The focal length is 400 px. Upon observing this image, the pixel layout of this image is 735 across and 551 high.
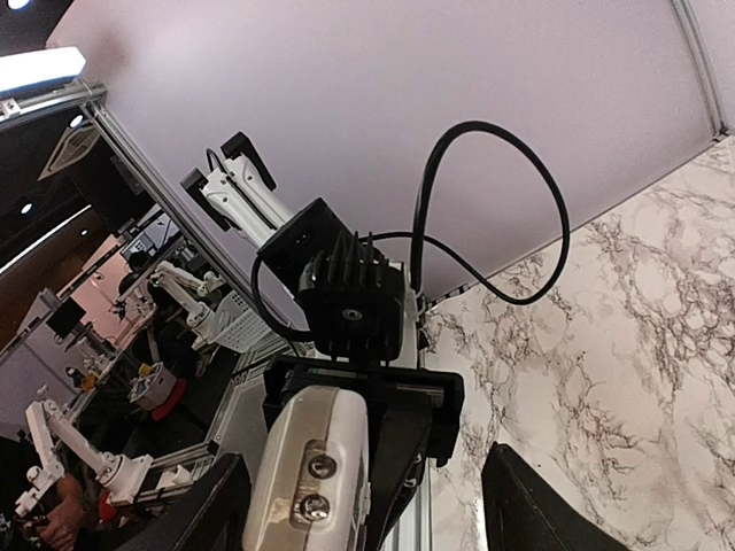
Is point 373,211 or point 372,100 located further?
point 373,211

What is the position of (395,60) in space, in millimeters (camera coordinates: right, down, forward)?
(59, -338, 566)

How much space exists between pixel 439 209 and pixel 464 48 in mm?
282

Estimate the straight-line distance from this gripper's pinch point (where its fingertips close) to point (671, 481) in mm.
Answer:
343

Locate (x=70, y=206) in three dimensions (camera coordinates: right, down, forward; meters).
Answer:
(-3.437, -0.798, 3.821)

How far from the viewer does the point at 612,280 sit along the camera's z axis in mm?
470

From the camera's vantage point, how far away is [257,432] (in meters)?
0.73

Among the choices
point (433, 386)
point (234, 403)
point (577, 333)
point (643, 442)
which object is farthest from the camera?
point (234, 403)

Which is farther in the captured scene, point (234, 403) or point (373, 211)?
point (234, 403)

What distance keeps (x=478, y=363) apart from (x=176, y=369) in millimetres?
3251

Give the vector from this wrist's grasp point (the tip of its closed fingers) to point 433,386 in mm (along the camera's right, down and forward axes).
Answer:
(35, 5, 94)

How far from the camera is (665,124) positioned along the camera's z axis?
56.1cm

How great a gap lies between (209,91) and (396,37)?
333 millimetres

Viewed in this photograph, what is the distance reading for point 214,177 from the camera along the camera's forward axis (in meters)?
0.39

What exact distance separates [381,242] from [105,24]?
2.306 feet

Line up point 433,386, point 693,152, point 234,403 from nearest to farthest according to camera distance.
point 433,386 < point 693,152 < point 234,403

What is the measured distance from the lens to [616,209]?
1.860 ft

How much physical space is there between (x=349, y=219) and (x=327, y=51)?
0.985 ft

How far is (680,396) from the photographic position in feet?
0.96

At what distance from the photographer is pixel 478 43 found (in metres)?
0.54

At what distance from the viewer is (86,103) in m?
0.59

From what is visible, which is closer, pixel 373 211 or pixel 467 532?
pixel 467 532

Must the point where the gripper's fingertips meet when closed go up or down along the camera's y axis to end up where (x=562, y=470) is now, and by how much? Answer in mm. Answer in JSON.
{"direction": "down", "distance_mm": 148}

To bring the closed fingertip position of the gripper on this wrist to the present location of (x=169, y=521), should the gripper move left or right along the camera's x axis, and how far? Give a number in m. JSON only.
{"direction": "left", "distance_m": 0.039}

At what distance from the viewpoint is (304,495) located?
0.218ft

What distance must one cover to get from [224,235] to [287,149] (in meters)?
0.23

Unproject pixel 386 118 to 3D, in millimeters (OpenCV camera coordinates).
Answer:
(46, -253, 616)
